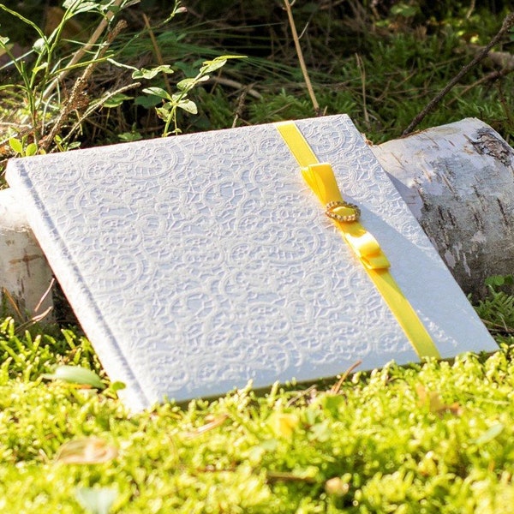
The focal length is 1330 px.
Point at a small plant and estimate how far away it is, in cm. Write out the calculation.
Position in the image: (182, 92)
Edge pixels: (156, 109), (242, 56)
Span in pixels = sqrt((242 - 156)^2 + (109 - 56)^2) = 101 px
Actual span ≈ 6.7 cm
Depth = focal length * actual span / span in pixels = 1330 * 6.7 / 101 = 88.2 cm
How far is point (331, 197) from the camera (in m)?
0.786
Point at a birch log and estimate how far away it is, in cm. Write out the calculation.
Position in the image: (458, 195)
Edge pixels: (429, 128), (496, 274)
Span in pixels = sqrt((496 - 429)^2 + (274 - 128)^2) = 161 px
Actual span ≈ 10.2 cm
Depth = focal length * actual span / span in pixels = 1330 * 10.2 / 161 = 84.3 cm
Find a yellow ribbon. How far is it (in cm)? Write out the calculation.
Position in the image: (358, 238)
Edge pixels: (284, 122), (433, 356)
Span in pixels = sqrt((433 - 284)^2 + (356 - 122)^2) = 277 px
Actual span ≈ 15.9 cm
Depth = focal length * actual span / span in pixels = 1330 * 15.9 / 277 = 76.3 cm
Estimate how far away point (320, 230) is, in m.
0.776
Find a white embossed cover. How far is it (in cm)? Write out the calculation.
Position in the image: (233, 259)
Edge pixels: (31, 222), (466, 301)
Span in pixels = sqrt((466 - 31)^2 + (301 - 222)^2) = 442 px
Actual span ≈ 24.8 cm
Depth = focal length * actual span / span in pixels = 1330 * 24.8 / 442 = 74.6 cm
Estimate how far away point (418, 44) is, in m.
1.175
